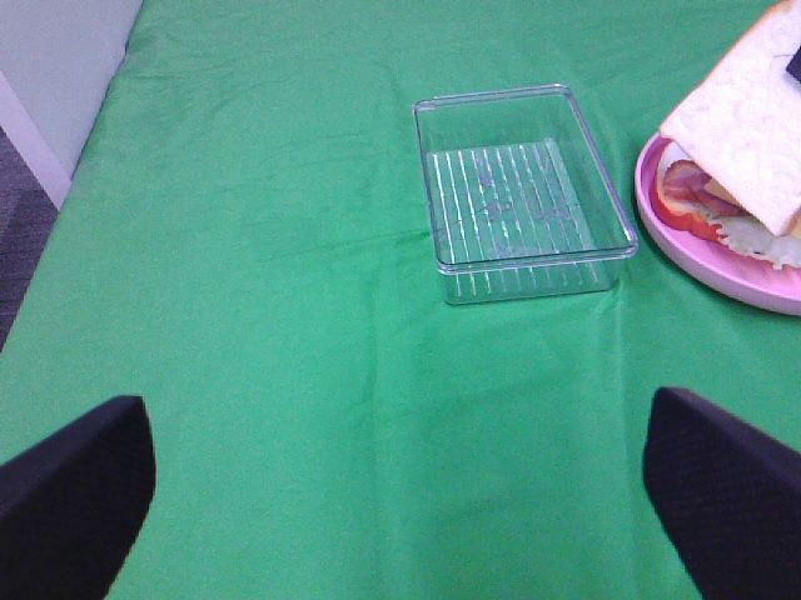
camera-to-plate near (746, 280) distance:
42.9 cm
the sandwich near (730, 163) approach depth from fingertips:
28.5 cm
lateral correction for the sandwich near (730, 163):
right
sideways alignment to the plate near (746, 280):
24.4 cm right
